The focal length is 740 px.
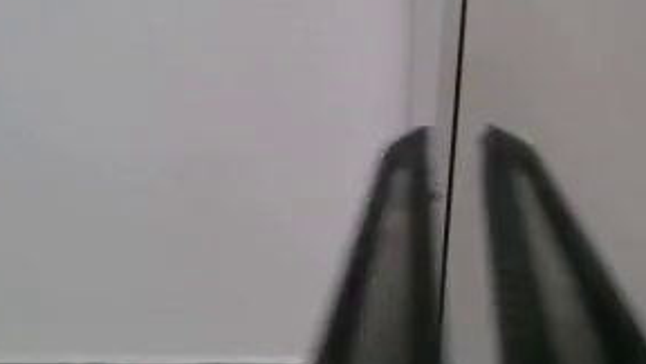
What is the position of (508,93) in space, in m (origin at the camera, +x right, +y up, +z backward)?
(0.106, 0.051, -0.411)

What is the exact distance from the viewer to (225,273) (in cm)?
92.9

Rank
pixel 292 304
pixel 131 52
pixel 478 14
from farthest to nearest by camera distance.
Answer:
pixel 292 304, pixel 131 52, pixel 478 14

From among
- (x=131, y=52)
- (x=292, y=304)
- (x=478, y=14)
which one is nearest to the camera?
(x=478, y=14)

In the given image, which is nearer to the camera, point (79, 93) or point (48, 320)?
point (79, 93)

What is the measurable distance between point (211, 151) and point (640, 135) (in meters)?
0.502

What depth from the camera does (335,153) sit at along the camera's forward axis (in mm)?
811

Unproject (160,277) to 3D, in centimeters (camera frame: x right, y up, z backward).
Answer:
(-20.3, -11.9, -93.9)

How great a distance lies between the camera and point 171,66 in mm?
761

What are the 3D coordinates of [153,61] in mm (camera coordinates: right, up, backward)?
(-171, 122, -759)

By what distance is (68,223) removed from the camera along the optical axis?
891 mm

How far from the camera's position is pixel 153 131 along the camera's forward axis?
80.7cm

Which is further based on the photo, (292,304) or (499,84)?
(292,304)

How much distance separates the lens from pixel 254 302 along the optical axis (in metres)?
0.958

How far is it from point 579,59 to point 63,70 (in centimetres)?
55.4

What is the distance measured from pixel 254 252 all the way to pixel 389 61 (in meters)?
0.307

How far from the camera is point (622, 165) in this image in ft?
1.446

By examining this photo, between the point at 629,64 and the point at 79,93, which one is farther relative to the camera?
the point at 79,93

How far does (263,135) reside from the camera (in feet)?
2.634

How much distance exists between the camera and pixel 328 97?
30.29 inches

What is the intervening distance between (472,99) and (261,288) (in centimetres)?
58.4

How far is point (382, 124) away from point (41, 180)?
0.392m

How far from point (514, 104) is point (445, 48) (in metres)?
0.058
